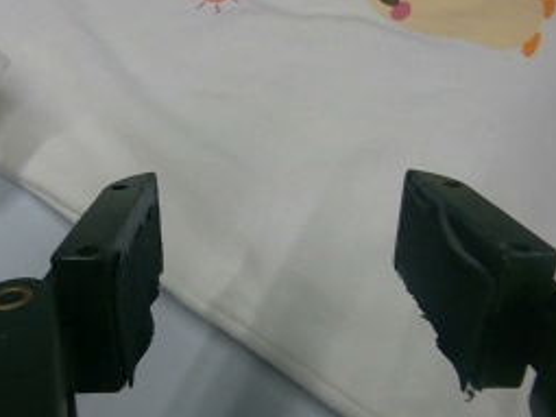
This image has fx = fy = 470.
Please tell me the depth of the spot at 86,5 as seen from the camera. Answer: Close to 18.4 centimetres.
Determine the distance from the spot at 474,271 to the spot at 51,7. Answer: ~17.9 centimetres
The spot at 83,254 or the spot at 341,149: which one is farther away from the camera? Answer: The spot at 341,149, it's more distant.
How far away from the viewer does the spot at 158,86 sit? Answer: Roughly 17.0 centimetres from the viewpoint.
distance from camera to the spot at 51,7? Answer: Estimated at 17.9 centimetres.
